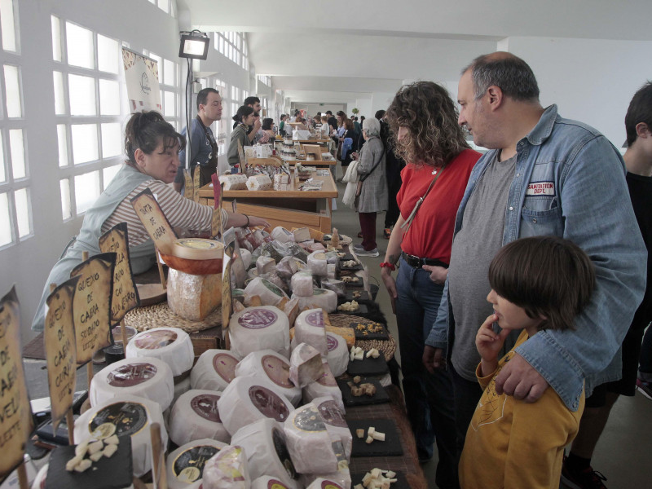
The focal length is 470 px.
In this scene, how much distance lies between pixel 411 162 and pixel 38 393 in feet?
4.85

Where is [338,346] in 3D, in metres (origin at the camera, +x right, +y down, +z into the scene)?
(0.04, 0.29, 1.32)

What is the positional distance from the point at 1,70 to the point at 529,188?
2782 millimetres

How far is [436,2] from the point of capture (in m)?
6.74

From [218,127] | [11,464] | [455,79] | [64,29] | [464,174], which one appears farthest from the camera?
[455,79]

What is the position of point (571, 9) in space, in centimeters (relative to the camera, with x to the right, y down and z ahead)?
(353, -337, 671)

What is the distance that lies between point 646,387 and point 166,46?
19.9 ft

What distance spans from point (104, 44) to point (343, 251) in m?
3.11

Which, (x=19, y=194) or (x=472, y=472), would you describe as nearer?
(x=472, y=472)

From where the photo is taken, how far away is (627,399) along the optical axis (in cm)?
283

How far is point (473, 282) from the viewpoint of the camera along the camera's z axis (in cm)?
141

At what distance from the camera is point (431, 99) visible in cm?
184

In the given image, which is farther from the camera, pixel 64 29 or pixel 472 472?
pixel 64 29

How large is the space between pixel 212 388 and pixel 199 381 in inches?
1.4

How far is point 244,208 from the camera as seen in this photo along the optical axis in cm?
386

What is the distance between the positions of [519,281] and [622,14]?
761cm

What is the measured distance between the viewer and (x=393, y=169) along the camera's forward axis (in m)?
5.59

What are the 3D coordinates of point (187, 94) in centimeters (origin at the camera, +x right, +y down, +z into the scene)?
(-163, -178, 557)

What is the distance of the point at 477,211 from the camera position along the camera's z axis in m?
1.43

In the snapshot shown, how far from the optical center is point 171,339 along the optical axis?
3.60ft

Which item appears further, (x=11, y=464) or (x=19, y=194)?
(x=19, y=194)

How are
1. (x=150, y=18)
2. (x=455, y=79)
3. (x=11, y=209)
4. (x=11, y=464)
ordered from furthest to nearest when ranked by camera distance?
(x=455, y=79), (x=150, y=18), (x=11, y=209), (x=11, y=464)

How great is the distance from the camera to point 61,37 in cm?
326
